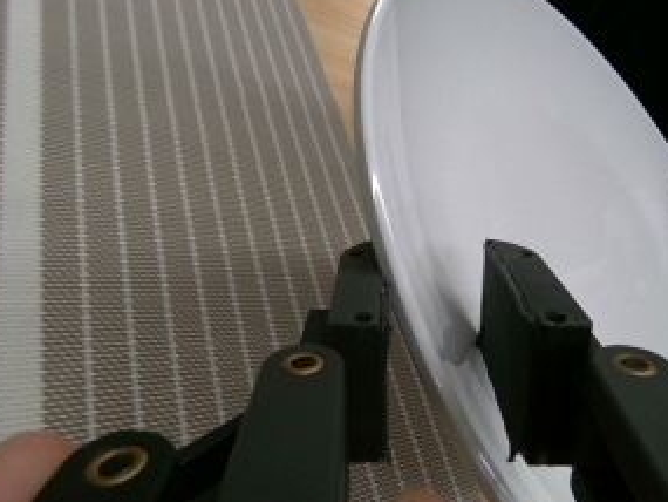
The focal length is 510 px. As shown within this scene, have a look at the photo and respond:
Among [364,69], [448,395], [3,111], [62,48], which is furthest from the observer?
[62,48]

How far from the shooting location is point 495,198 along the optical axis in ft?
0.549

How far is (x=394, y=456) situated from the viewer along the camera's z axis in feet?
0.648

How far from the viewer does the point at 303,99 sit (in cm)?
30.0

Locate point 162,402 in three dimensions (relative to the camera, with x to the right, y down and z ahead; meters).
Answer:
(-0.054, 0.049, 0.170)

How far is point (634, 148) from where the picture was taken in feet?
0.696

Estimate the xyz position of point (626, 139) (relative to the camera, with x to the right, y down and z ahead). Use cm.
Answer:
(13.0, -5.0, 21.2)

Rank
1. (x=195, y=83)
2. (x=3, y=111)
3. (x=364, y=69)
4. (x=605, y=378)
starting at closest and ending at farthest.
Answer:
(x=605, y=378)
(x=364, y=69)
(x=3, y=111)
(x=195, y=83)

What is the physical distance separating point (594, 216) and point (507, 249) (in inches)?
4.70

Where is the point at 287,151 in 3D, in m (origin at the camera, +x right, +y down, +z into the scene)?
(-0.023, -0.051, 0.267)

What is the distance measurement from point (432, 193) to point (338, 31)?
0.883 feet

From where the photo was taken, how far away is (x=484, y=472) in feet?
0.288

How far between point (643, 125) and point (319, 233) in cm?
15.7

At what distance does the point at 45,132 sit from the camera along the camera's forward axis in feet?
0.671

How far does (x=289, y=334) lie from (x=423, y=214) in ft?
0.319

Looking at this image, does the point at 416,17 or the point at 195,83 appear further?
the point at 195,83

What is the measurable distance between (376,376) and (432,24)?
0.131 m

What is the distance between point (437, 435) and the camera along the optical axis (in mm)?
213

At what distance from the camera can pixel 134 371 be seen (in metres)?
0.171

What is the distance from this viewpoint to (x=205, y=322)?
19.2cm

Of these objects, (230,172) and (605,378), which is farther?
(230,172)

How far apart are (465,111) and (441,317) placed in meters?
0.096

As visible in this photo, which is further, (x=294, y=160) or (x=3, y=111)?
(x=294, y=160)
